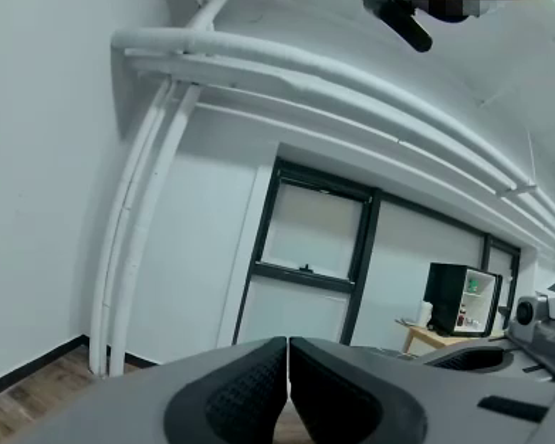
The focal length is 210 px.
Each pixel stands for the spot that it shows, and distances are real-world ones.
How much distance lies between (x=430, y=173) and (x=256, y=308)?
1.841 metres

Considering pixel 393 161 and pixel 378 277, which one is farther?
pixel 378 277

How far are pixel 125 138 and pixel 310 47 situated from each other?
1.555 m

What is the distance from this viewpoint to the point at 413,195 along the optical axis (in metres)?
1.660

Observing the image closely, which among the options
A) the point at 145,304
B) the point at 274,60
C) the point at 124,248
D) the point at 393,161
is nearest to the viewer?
the point at 274,60

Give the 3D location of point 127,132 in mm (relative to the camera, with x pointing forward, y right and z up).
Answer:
(1330, -1102, 664)

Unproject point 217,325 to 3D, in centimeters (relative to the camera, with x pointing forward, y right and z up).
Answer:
(126.4, -38.9, -66.7)

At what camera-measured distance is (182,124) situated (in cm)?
118.3

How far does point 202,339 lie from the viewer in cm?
124.1

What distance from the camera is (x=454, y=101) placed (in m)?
1.601

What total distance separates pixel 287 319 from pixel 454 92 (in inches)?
108.25

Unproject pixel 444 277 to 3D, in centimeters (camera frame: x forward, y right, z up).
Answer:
(123.7, 118.3, -38.3)

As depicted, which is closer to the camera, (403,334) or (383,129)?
(383,129)

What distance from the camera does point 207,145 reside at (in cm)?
137.5

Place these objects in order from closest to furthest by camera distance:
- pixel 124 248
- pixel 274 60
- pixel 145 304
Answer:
1. pixel 274 60
2. pixel 124 248
3. pixel 145 304

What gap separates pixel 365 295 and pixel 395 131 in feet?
4.295

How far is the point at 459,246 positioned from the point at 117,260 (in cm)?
299.8

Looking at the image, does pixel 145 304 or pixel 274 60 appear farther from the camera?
pixel 145 304

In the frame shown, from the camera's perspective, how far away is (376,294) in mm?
1691

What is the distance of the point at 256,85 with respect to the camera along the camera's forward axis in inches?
45.14

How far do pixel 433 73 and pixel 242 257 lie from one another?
248.5cm

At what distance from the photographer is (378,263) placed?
172.3 cm

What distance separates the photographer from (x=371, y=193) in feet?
5.769
